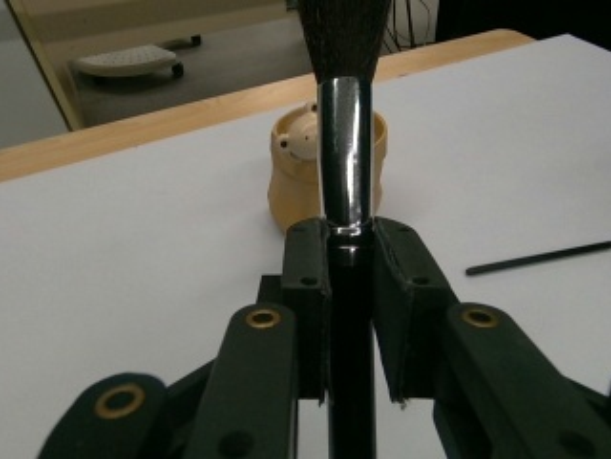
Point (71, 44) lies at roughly 122.7 cm from the camera.
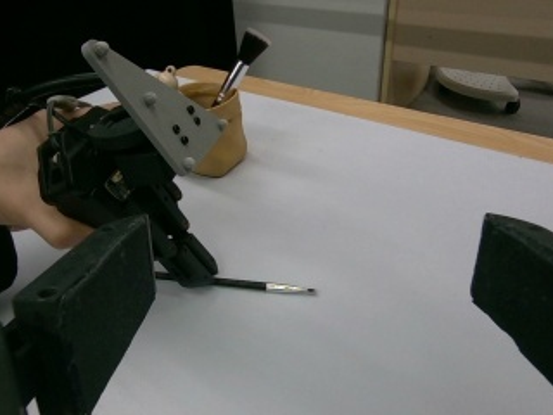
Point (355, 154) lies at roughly 40.9 cm from the camera.
